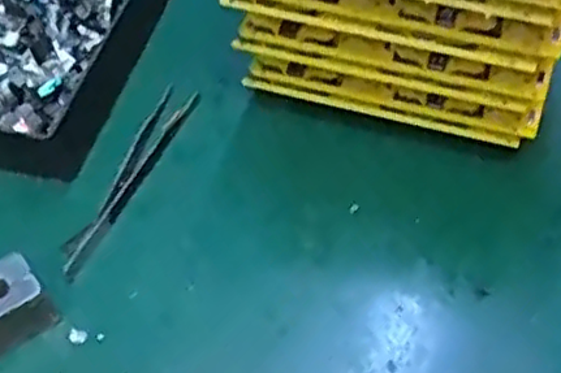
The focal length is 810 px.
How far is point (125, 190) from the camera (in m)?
0.388
